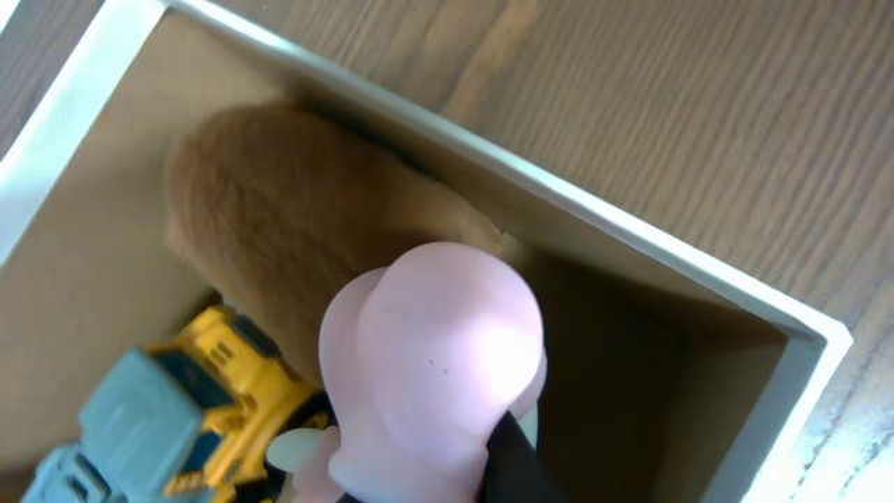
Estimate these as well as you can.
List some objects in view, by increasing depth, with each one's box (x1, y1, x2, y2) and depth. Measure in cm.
yellow toy truck: [22, 306, 334, 503]; 12.1 cm
brown plush toy: [166, 102, 501, 384]; 12.4 cm
white cardboard box: [0, 0, 851, 503]; 15.7 cm

